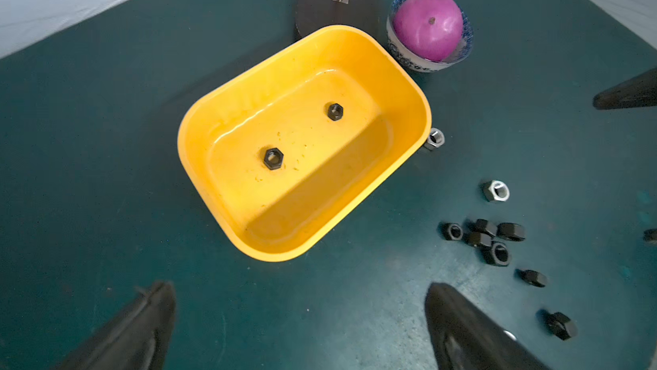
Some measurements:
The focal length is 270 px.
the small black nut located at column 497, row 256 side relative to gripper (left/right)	right
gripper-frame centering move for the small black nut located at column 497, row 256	right by 22.3 cm, down by 15.3 cm
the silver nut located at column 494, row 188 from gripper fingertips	33.7 cm
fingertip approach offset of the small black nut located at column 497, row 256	15.6 cm
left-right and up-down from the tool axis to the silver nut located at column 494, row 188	right by 24.0 cm, down by 10.4 cm
